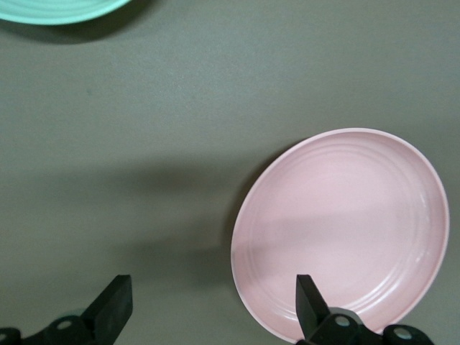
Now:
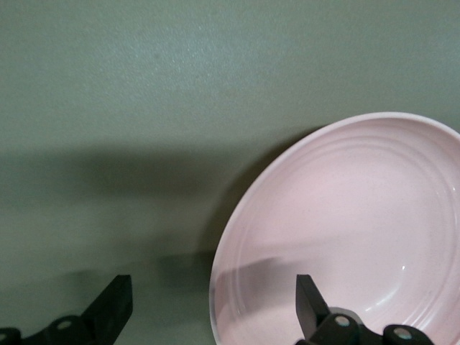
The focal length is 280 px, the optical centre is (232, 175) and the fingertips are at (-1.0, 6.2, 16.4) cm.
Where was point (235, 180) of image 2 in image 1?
[246, 178]
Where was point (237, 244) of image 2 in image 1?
[249, 222]
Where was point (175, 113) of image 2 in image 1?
[205, 133]
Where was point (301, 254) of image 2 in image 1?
[297, 231]
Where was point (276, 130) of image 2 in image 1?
[274, 142]
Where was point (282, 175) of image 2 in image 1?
[278, 173]
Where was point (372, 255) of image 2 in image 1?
[352, 232]
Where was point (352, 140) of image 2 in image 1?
[330, 147]
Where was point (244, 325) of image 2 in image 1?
[259, 284]
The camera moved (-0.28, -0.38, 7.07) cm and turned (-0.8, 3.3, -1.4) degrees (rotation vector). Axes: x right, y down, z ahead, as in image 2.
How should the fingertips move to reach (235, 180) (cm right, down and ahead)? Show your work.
Match in image 1: (246, 178)
Lens distortion: small
With the camera's turn undone = (246, 178) rotated by (0.8, -3.3, 1.4) degrees = (230, 174)
Shift in y = 174 - 180 = -6 px, too small to triangulate
Depth by eye ≈ 16.3 cm
Right of the camera = (x - centre x) · depth / focal length = (235 - 232) · 16.3 / 280 = 0.2 cm
Down from the camera = (y - centre y) · depth / focal length = (180 - 175) · 16.3 / 280 = 0.3 cm
From the fingertips = (right, down, depth) - fingertips = (0.2, 0.3, 16.3) - (-1.0, 6.2, 16.4) = (1.2, -5.9, -0.1) cm
Between the fingers? no
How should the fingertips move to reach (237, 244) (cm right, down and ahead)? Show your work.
Match in image 1: (249, 222)
Lens distortion: small
With the camera's turn undone = (249, 222) rotated by (0.8, -3.3, 1.4) degrees = (232, 218)
Shift in y = 218 - 244 = -26 px
Pixels from centre = 218 - 175 = 43 px
Depth = (focal length · move down - pixels from centre · move ahead) / shift = (280 · (-0.38) - 43 · 7.07) / (-26) = (-106.4 - 304.01) / (-26) = -410.41 / (-26) = 15.8 cm
Right of the camera = (x - centre x) · depth / focal length = (237 - 232) · 15.8 / 280 = 0.3 cm
Down from the camera = (y - centre y) · depth / focal length = (244 - 175) · 15.8 / 280 = 3.9 cm
From the fingertips = (right, down, depth) - fingertips = (0.3, 3.9, 15.8) - (-1.0, 6.2, 16.4) = (1.3, -2.3, -0.6) cm
Between the fingers? no
